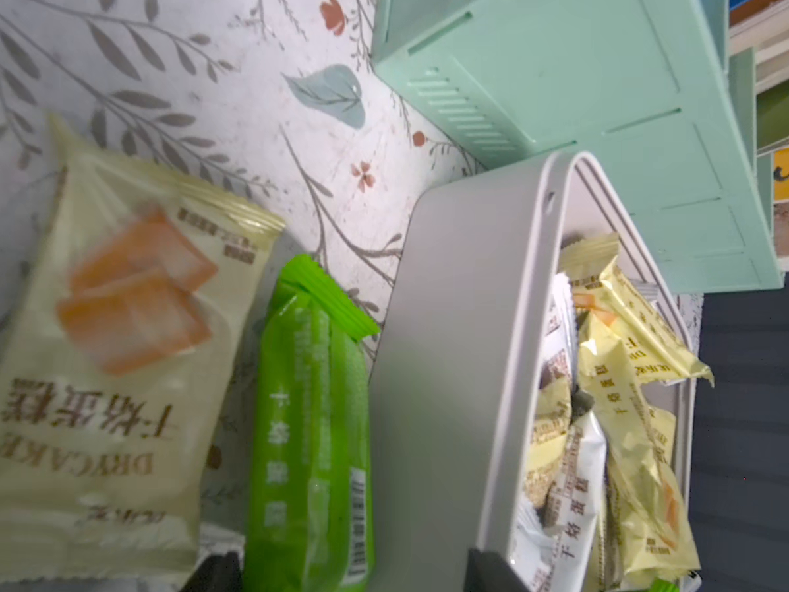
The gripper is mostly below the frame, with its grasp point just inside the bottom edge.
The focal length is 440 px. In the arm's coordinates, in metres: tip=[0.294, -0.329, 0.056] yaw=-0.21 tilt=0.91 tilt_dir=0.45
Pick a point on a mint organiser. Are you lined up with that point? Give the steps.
Mint organiser: pixel (552, 40)
Where the gripper would land if lowered straight down: (330, 567)
Error right in the picture ~ 0.069 m
Error up in the picture ~ 0.133 m
Picture right, in the arm's axes = (cos(yaw), sin(yaw)) = (cos(-0.21), sin(-0.21)) = (0.978, -0.208)
Picture up, in the arm's axes = (-sin(yaw), cos(yaw)) = (0.208, 0.978)
Move = error right * picture right + error up * picture up = 0.069 * (0.978, -0.208) + 0.133 * (0.208, 0.978) = (0.095, 0.116) m
Goal = tip + move = (0.294, -0.329) + (0.095, 0.116) = (0.389, -0.213) m
Length of the move = sqrt(0.095**2 + 0.116**2) = 0.150 m
Lined up (within 0.02 m)? 0.150 >= 0.02, so no
